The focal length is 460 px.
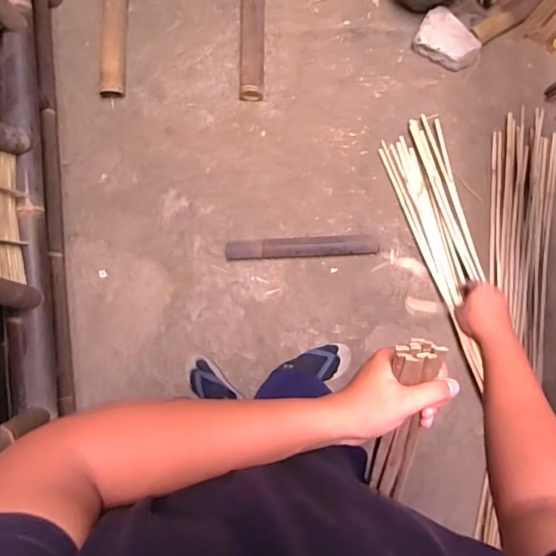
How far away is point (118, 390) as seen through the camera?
5.058 feet

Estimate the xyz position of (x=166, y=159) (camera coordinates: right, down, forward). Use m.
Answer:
(-0.377, -0.403, 1.564)

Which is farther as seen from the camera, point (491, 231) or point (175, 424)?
point (491, 231)

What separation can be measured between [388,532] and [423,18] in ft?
5.309

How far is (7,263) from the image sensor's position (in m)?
1.082

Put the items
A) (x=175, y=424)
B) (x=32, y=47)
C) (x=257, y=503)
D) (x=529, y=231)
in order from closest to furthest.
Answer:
1. (x=257, y=503)
2. (x=175, y=424)
3. (x=32, y=47)
4. (x=529, y=231)

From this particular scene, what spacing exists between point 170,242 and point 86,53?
0.727 metres

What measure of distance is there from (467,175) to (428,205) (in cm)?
15.6

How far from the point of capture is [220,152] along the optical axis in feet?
5.092

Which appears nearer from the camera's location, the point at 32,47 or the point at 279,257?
the point at 32,47

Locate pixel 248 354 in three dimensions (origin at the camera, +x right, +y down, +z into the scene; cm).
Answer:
(-9.6, 25.4, 153.2)

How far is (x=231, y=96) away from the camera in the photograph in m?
1.562

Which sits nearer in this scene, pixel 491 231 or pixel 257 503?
pixel 257 503

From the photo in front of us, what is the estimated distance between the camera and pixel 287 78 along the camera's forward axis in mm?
1540

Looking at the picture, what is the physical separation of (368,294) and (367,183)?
36.3 centimetres

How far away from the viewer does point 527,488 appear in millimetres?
457

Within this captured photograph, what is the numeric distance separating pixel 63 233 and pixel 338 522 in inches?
58.89

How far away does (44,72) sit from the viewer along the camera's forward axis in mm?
1431

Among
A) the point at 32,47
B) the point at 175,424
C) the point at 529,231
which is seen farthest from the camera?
the point at 529,231

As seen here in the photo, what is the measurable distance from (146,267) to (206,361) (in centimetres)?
38.2

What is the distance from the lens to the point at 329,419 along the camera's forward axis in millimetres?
438

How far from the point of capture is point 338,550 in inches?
11.05

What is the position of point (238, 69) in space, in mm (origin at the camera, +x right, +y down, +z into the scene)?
(-134, -704, 1558)
